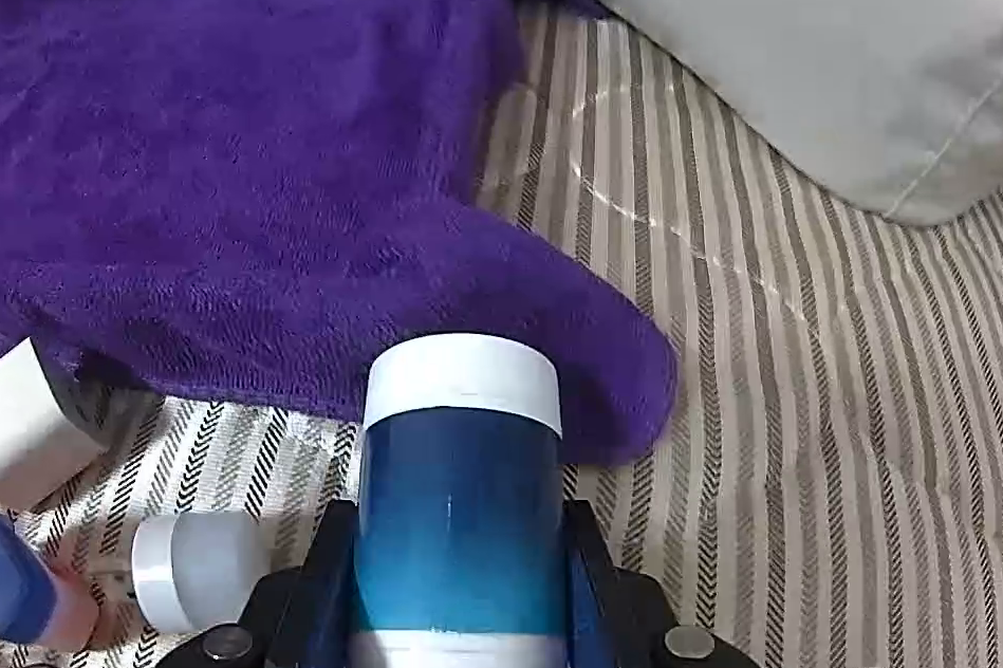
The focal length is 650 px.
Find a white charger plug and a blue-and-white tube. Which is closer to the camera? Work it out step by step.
White charger plug: at (22, 428), depth: about 11.3 cm
Blue-and-white tube: at (461, 556), depth: about 9.0 cm
Comparison: 9.0 < 11.3
Closer to the camera: blue-and-white tube
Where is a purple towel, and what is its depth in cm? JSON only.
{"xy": [149, 143], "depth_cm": 18.6}
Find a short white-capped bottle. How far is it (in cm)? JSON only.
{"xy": [197, 572], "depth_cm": 10.3}
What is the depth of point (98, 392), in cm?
14.3
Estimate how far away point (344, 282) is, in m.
0.11
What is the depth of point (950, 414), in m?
0.14
